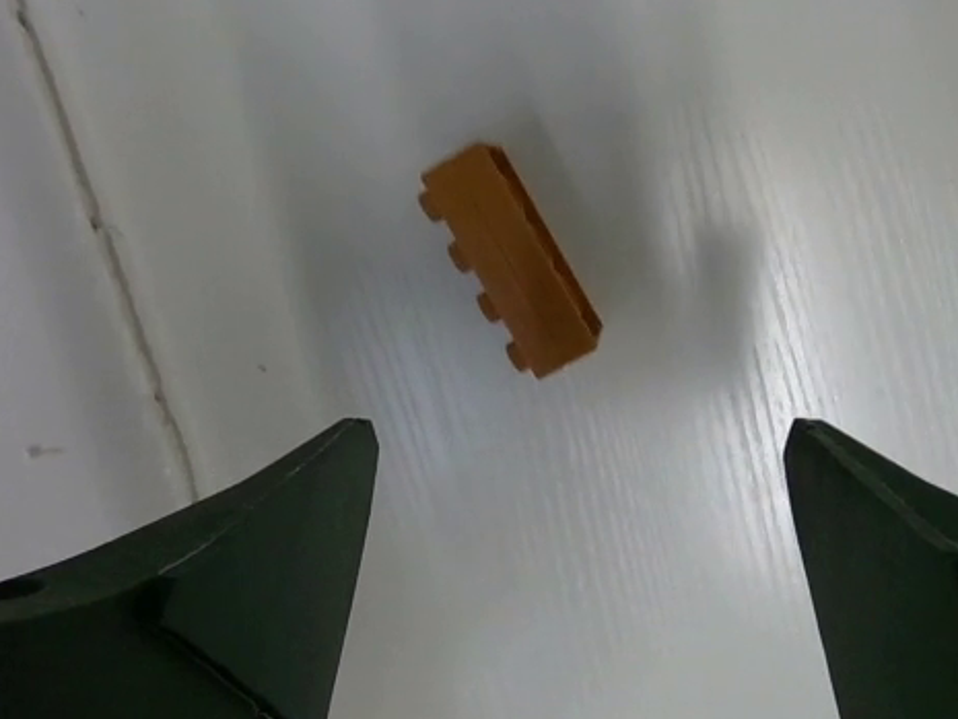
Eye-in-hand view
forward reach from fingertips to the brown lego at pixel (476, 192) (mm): 83
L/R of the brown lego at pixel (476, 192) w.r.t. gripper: left
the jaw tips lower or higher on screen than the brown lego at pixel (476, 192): lower
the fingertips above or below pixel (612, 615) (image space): above
